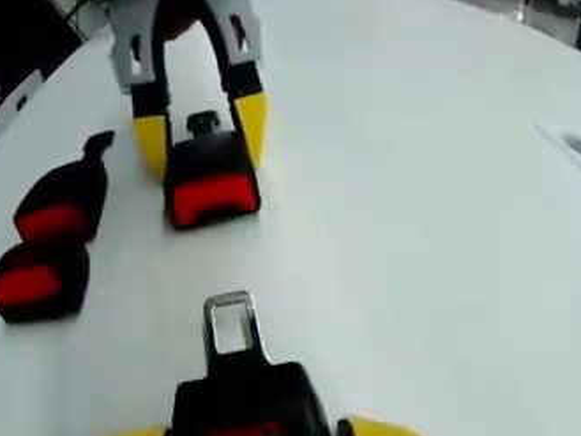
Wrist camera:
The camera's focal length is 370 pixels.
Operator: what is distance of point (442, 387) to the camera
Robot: Around 0.126 meters.
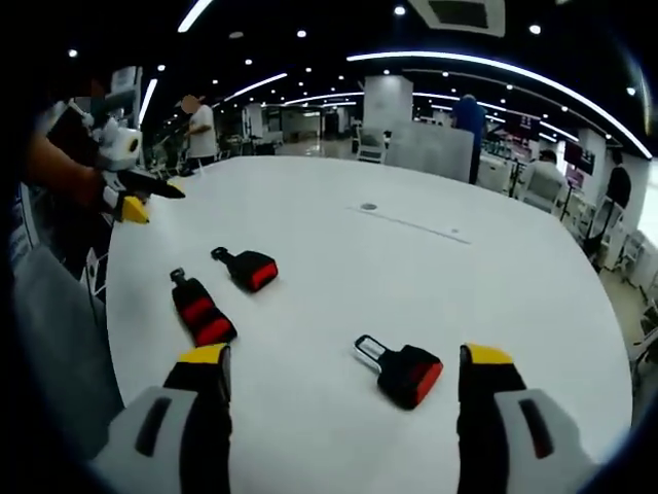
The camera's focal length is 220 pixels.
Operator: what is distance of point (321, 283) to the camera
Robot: Around 0.292 meters.
